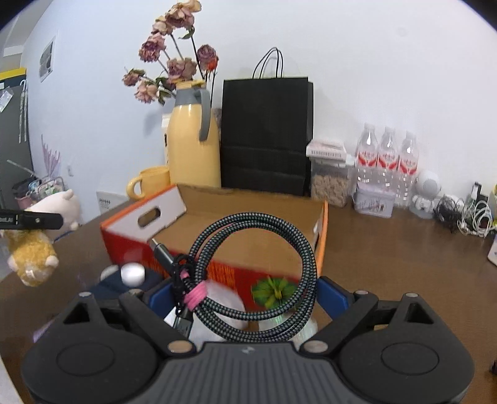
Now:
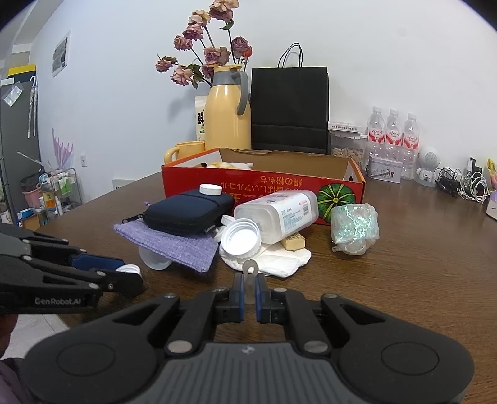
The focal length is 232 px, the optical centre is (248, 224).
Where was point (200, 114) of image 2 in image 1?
[166, 136]
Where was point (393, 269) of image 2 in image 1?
hidden
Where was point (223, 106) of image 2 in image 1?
[185, 130]
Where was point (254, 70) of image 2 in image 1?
[225, 82]
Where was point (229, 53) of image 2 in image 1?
[195, 64]
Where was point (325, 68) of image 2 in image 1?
[306, 79]
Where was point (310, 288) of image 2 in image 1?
out of view
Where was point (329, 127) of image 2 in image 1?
[308, 153]
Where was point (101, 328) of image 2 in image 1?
on the gripper
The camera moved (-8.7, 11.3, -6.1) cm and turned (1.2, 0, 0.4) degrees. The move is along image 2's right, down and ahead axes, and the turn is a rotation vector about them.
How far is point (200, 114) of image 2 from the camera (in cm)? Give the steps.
In image 1: (166, 136)
Lens distortion: too large to triangulate
Depth ≈ 69.0 cm
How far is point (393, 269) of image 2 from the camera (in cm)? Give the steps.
In image 1: hidden, so can't triangulate
Depth ≈ 22.5 cm
